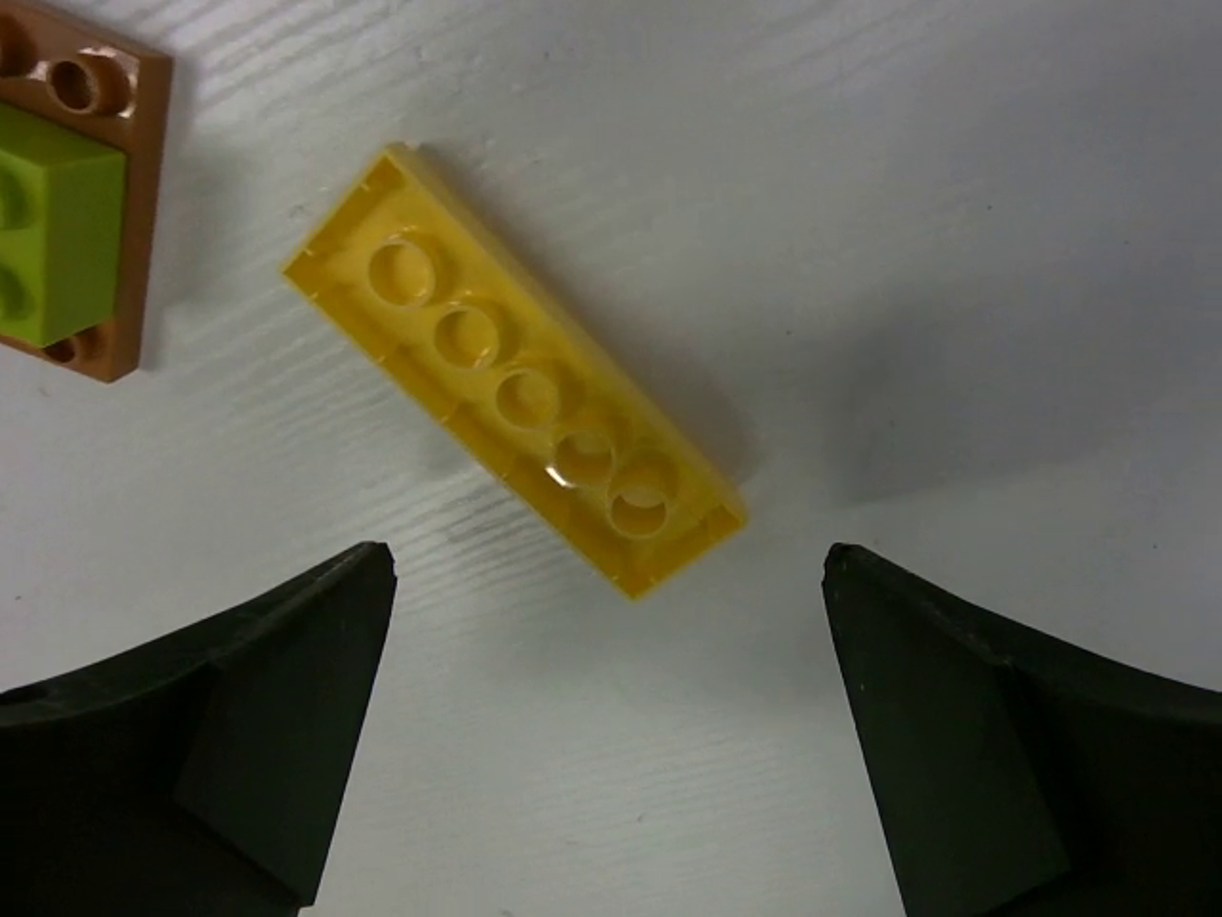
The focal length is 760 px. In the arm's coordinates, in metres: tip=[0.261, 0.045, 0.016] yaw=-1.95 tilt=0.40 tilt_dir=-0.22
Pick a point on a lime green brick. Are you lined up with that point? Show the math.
Lime green brick: pixel (62, 180)
Spot straight below the gripper: (606, 548)
Offset right in the image ≈ -0.083 m
Offset up in the image ≈ 0.073 m
Image right, in the arm's axes = (cos(yaw), sin(yaw)) = (cos(-1.95), sin(-1.95)) = (-0.370, -0.929)
Image up, in the arm's axes = (-sin(yaw), cos(yaw)) = (0.929, -0.370)
Move = offset right · image right + offset up · image up = -0.083 · (-0.370, -0.929) + 0.073 · (0.929, -0.370) = (0.099, 0.050) m
Target = tip + move = (0.261, 0.045) + (0.099, 0.050) = (0.360, 0.095) m
Distance to move = √(0.099² + 0.050²) = 0.111 m
Lined up (within 0.02 m)? 0.111 ≥ 0.02, so no
